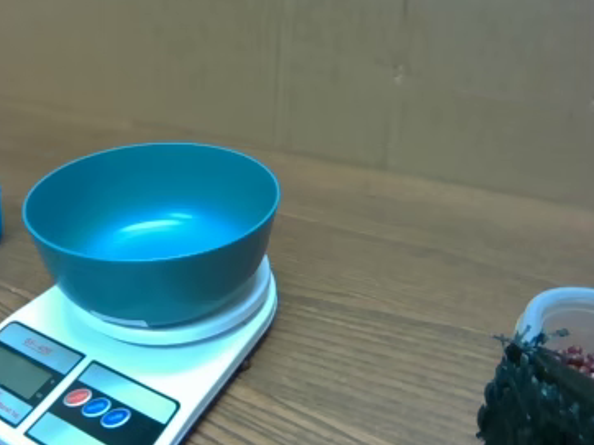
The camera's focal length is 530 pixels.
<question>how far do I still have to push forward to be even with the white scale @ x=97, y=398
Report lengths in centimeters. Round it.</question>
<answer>about 15 centimeters</answer>
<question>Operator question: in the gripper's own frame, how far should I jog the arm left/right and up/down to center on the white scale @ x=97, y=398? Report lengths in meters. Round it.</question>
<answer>left by 0.08 meters, down by 0.17 meters</answer>
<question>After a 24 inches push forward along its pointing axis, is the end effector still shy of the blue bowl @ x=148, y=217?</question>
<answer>nope</answer>
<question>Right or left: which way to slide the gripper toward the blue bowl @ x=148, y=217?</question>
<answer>left</answer>
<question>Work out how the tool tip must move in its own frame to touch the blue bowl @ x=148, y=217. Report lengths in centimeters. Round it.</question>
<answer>left by 8 centimeters, down by 14 centimeters, forward by 31 centimeters</answer>
